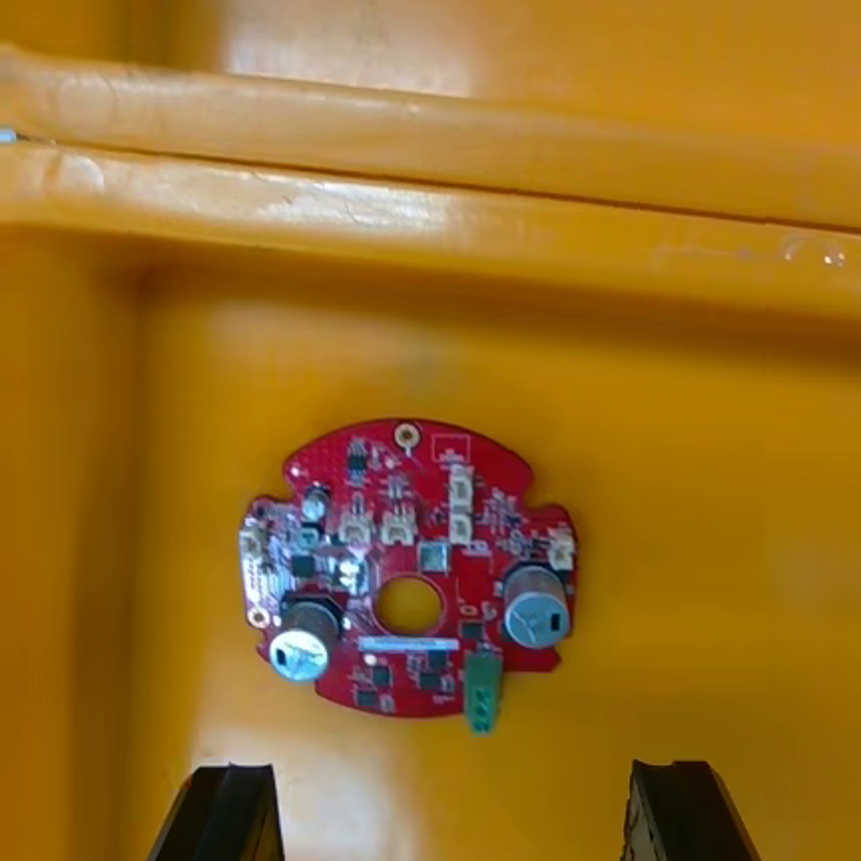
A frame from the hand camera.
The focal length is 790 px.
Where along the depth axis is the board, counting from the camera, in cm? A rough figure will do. 22 cm
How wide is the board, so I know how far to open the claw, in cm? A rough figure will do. 9 cm
